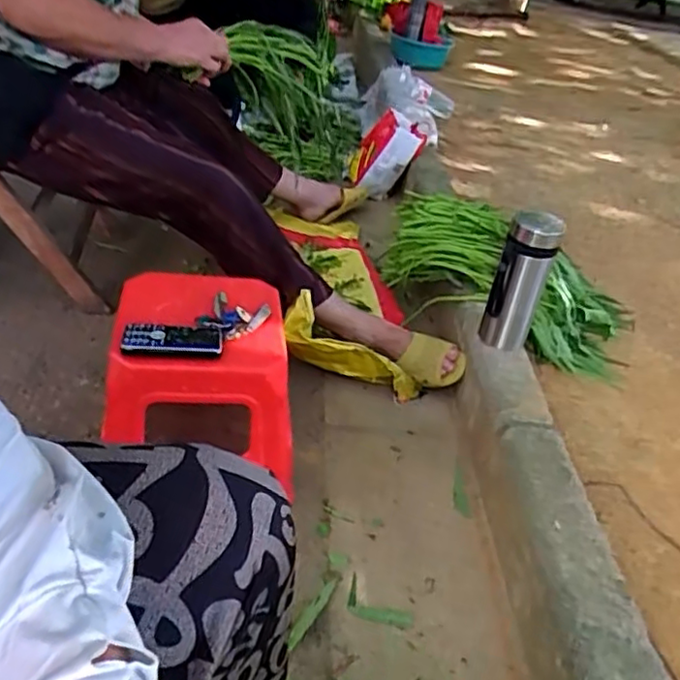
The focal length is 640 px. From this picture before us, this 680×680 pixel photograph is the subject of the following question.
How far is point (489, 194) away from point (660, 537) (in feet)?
3.845

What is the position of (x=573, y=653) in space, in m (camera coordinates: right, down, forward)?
(0.254, 0.340, 0.685)

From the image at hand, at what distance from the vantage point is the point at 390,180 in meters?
1.746

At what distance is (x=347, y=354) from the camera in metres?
1.110

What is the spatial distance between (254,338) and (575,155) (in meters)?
1.757

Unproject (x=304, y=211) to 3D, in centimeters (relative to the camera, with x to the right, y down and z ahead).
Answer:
(-8.9, -31.9, 160.6)

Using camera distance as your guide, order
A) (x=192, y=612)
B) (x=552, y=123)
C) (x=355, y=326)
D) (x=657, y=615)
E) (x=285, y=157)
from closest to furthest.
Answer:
(x=192, y=612)
(x=657, y=615)
(x=355, y=326)
(x=285, y=157)
(x=552, y=123)

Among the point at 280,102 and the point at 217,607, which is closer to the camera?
the point at 217,607

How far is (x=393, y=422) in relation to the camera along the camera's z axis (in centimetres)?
112.4

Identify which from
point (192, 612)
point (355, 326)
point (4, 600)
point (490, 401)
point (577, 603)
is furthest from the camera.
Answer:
point (355, 326)

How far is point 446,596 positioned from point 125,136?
828 millimetres

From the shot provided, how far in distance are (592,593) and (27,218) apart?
3.368 ft

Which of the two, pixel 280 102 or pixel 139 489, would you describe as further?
pixel 280 102

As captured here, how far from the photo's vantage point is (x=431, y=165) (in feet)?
5.942

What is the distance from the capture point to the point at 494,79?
2.675 metres

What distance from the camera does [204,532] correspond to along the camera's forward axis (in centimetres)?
34.9

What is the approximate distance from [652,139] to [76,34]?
2.000 meters

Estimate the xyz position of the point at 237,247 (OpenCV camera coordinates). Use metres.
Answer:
(-0.165, -0.148, 1.029)

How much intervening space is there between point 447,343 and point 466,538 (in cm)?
36.2

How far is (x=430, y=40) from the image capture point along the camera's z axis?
250.4 centimetres

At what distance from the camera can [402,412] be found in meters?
1.147

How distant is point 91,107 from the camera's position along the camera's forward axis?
3.264 ft
